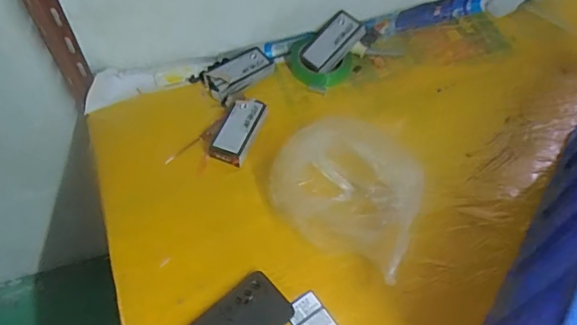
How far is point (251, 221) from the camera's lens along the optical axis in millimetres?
681

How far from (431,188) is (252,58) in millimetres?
364

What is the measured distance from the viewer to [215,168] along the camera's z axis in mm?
730

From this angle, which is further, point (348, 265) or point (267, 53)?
point (267, 53)

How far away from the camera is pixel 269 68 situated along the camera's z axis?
823 mm

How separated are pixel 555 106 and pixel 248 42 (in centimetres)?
52.1

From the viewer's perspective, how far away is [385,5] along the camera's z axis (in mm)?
870

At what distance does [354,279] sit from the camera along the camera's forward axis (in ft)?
2.065

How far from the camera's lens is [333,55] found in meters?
0.814

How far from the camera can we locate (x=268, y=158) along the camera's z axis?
0.747m

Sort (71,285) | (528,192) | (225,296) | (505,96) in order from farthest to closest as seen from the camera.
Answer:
(71,285) > (505,96) > (528,192) > (225,296)

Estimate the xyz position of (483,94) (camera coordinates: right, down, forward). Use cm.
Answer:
(33.1, -11.6, 81.3)

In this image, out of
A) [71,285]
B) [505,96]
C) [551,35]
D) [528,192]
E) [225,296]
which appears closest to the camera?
[225,296]

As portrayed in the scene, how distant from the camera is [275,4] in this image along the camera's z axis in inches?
30.83

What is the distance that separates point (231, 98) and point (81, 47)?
23.6cm

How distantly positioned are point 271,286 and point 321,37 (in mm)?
432

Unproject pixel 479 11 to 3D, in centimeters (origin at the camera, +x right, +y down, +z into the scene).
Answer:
(37.0, -29.3, 92.8)

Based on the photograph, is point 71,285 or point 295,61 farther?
point 71,285

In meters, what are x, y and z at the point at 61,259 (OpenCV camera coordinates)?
(-0.603, 0.256, 1.270)

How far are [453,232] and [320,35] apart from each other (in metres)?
0.393

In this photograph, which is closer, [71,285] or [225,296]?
[225,296]

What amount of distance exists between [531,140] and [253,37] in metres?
0.485

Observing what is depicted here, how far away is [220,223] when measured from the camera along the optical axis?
67.6cm
